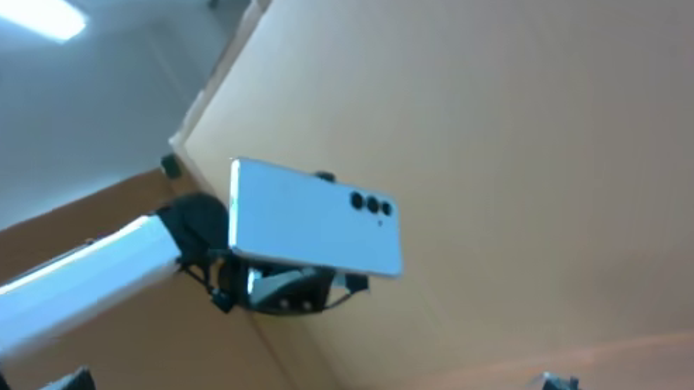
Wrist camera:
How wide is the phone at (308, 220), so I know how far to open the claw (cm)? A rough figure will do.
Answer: 7 centimeters
